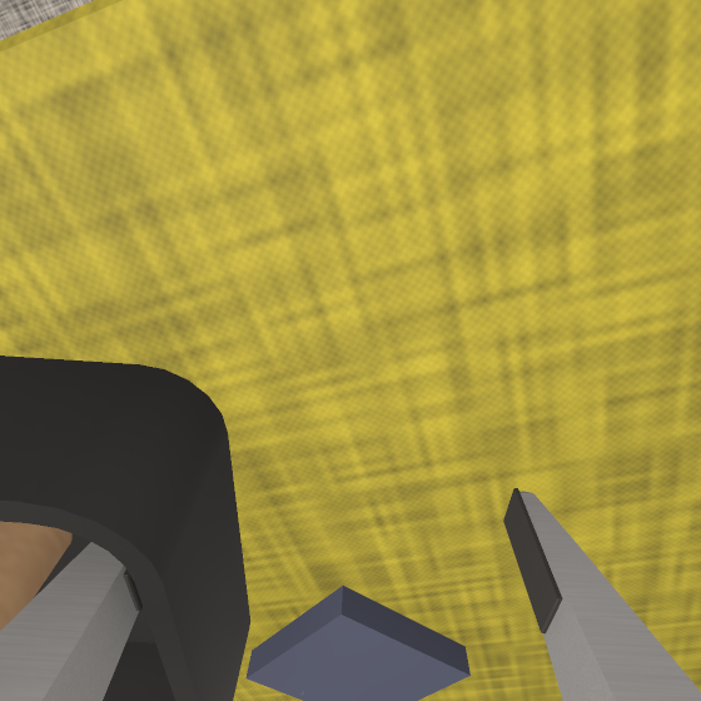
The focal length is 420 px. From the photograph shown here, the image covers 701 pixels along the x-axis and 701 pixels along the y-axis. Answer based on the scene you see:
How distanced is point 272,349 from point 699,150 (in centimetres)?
9.3

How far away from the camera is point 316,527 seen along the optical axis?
0.438ft

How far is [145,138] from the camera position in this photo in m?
0.079

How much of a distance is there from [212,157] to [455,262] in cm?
5.2

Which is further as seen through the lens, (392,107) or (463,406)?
(463,406)

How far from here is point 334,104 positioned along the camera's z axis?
0.248 feet

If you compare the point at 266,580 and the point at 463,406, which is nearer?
the point at 463,406

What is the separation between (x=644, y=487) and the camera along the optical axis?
0.120 m

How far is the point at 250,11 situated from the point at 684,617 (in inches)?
8.58

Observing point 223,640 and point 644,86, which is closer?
point 644,86

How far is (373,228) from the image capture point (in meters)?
0.086

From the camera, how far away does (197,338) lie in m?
0.101

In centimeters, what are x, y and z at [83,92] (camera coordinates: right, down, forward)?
(-4.8, -4.6, 7.6)

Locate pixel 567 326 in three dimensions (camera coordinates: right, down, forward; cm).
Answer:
(4.9, -0.5, 9.5)

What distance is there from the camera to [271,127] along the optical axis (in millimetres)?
78

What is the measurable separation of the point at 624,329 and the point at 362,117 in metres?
0.073

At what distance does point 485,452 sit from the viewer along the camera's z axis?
11.5cm
